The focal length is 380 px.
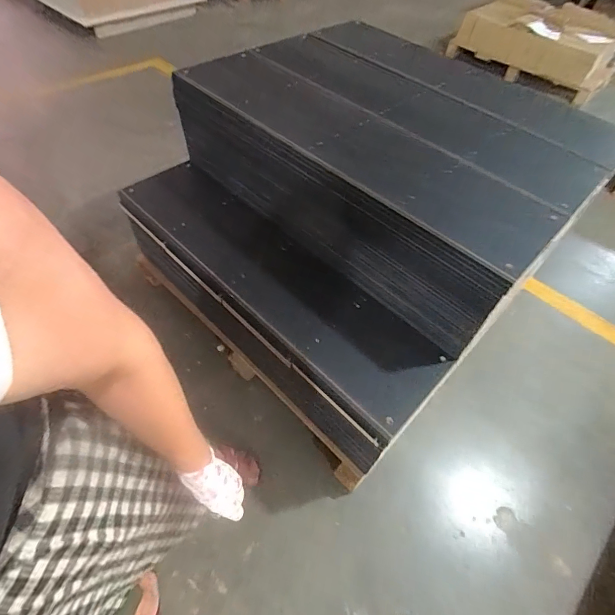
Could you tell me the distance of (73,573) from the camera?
36.7cm

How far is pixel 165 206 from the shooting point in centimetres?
125.7

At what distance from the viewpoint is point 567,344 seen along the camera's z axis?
1426 mm

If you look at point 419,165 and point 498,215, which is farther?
point 419,165

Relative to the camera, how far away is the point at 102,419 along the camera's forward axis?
15.96 inches

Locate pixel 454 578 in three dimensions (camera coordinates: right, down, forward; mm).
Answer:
(394, 716, 1016)

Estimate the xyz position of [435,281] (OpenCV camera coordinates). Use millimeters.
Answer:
(296, -63, 862)

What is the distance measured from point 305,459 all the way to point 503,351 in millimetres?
805

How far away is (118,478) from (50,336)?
265 millimetres

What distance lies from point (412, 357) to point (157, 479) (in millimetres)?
632

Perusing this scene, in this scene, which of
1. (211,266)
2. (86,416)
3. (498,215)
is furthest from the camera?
(211,266)

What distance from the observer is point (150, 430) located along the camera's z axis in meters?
0.42

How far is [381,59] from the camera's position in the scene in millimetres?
1239

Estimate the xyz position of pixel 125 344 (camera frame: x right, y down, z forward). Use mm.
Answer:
(-152, 30, 326)

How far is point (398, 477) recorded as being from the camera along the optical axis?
1.15m

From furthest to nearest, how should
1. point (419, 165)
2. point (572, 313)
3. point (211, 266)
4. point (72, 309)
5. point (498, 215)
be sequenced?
1. point (572, 313)
2. point (211, 266)
3. point (419, 165)
4. point (498, 215)
5. point (72, 309)

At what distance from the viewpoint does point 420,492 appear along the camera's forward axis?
113.9 centimetres

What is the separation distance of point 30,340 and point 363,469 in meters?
0.97

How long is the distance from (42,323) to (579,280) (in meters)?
2.03

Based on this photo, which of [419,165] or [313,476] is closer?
[419,165]

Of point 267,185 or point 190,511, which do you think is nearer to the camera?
point 190,511

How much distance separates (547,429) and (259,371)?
3.221 feet

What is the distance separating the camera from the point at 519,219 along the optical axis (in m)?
0.80
